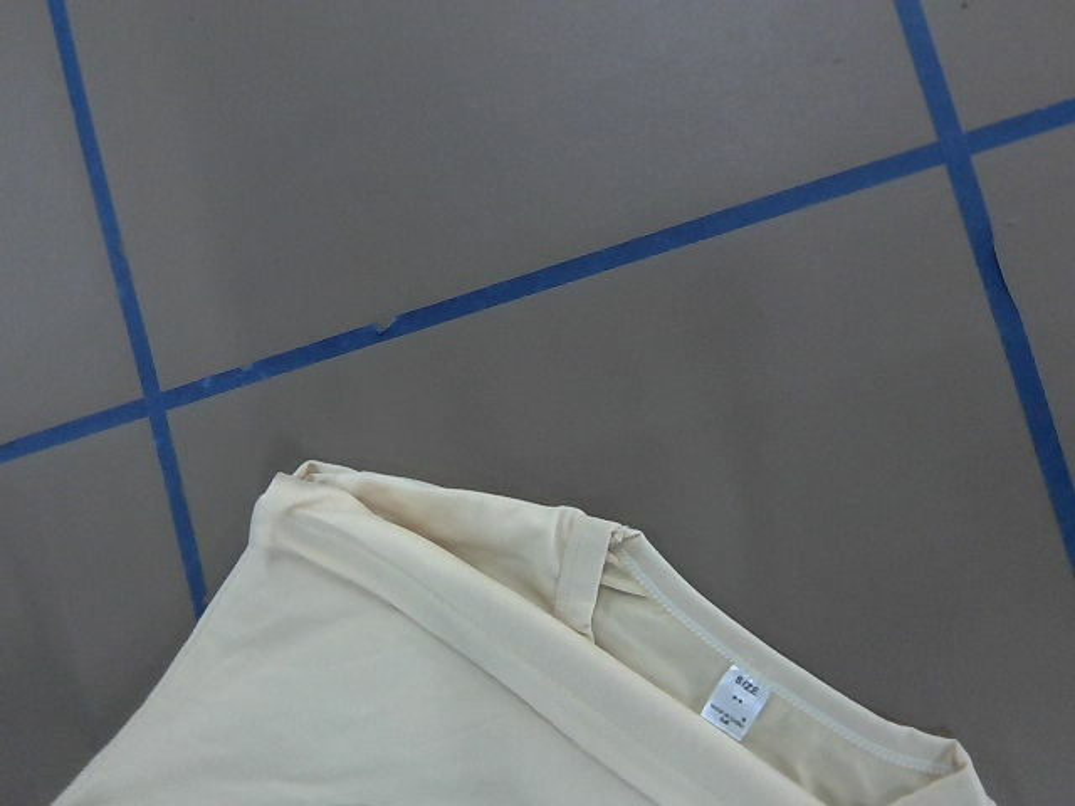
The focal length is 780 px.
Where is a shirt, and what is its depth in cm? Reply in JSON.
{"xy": [409, 638], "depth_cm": 35.0}
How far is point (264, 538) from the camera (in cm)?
36.4
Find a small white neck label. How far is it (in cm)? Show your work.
Location: (736, 701)
Edges: (720, 727), (754, 677)
Size in pixels = √((754 − 720)² + (727 − 677)²) = 60 px
True size ≈ 2.6 cm
Distance = focal length × true size / size in pixels = 780 × 2.6 / 60 = 33.8 cm
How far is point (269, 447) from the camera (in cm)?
38.4
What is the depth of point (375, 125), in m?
0.378
